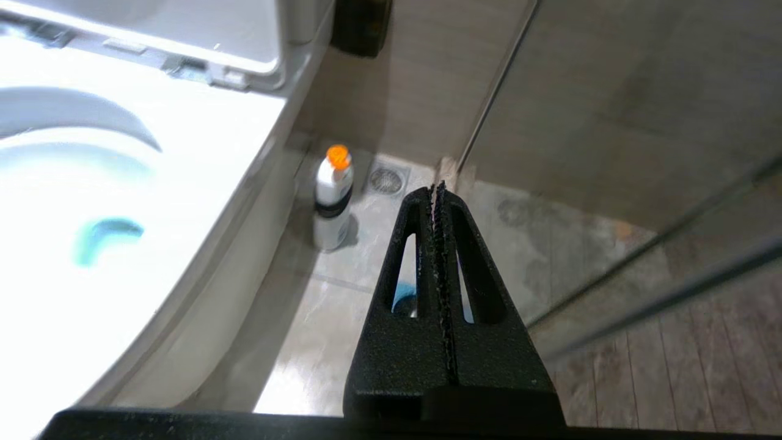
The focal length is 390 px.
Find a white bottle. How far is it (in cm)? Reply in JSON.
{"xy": [335, 172], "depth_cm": 62.9}
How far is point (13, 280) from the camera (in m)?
0.466
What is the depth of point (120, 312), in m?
0.321
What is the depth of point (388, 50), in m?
0.758
